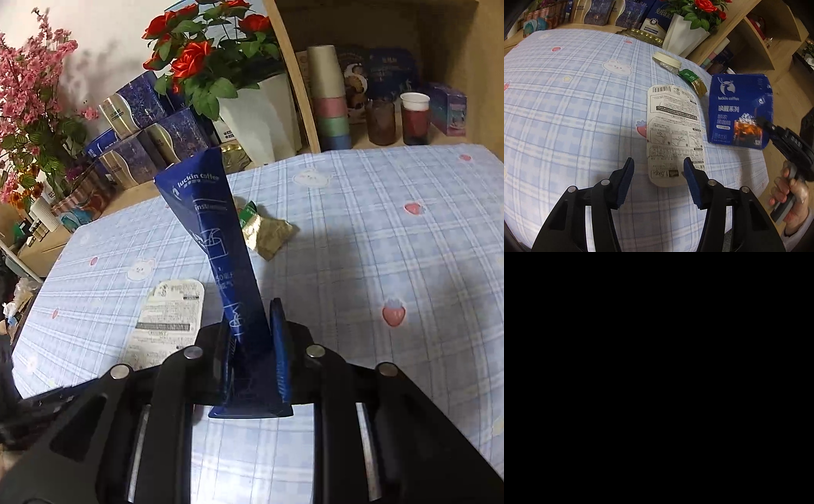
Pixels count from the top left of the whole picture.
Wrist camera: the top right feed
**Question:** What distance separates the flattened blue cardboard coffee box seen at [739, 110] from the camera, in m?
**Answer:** Maybe 0.193 meters.

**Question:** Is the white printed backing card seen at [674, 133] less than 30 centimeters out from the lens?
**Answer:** Yes.

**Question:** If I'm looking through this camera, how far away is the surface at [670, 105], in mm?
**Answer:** It's about 188 millimeters away.

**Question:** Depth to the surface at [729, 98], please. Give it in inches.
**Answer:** Roughly 8.1 inches from the viewpoint.

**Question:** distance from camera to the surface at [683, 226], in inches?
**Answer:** 5.0 inches, roughly.

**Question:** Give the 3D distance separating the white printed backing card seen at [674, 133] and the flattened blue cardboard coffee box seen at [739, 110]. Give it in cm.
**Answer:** roughly 14.5 centimeters

